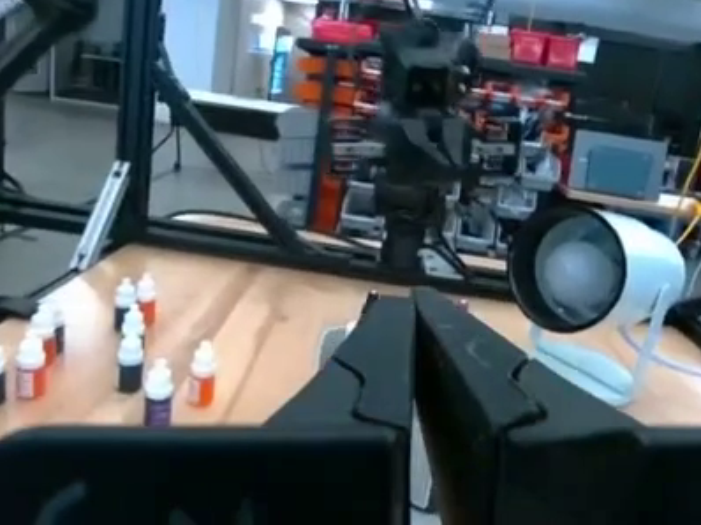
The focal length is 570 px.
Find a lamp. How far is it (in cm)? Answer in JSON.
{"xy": [596, 268], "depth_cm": 49.3}
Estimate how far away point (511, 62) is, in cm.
217.7
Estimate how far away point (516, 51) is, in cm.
219.4
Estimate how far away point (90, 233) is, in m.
0.669
